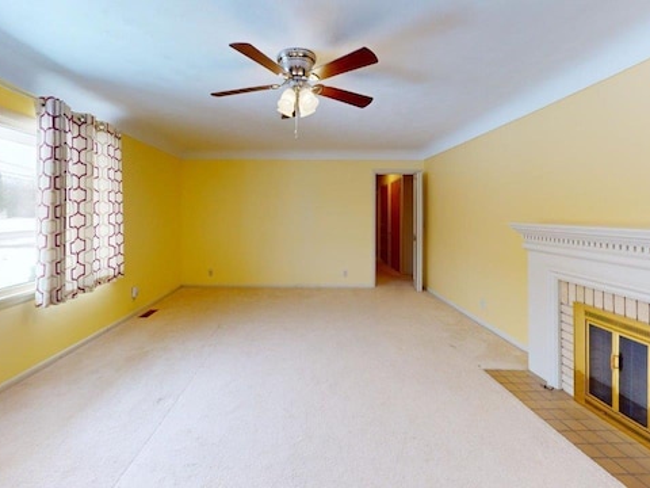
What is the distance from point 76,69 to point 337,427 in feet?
10.1

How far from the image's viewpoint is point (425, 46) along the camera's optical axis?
2.18 m

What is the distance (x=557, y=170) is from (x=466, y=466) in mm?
2259

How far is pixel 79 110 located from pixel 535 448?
4210 mm

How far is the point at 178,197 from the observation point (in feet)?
17.3

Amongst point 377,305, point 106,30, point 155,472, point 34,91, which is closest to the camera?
point 155,472

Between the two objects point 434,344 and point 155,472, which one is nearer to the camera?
point 155,472

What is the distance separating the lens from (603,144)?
2.33 m

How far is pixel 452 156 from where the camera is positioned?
14.8 ft

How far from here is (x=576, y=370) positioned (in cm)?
239

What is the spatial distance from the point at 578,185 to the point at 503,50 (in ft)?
3.60

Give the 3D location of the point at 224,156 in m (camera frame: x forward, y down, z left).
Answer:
(5.39, -1.44, 1.68)

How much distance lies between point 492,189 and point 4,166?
4.27m

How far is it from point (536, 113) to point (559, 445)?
2.49 meters

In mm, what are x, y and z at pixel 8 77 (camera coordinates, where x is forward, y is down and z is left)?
(2149, -1138, 2176)

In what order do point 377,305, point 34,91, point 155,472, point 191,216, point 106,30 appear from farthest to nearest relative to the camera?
point 191,216 > point 377,305 > point 34,91 > point 106,30 > point 155,472

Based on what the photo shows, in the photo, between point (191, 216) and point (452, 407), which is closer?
point (452, 407)

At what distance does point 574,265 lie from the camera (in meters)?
2.35

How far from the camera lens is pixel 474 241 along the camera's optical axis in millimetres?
3977

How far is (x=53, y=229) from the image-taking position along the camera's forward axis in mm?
2369

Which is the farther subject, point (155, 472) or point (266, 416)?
point (266, 416)

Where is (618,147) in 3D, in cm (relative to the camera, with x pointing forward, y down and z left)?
(223, -61, -184)

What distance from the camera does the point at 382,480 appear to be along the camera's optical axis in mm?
1548
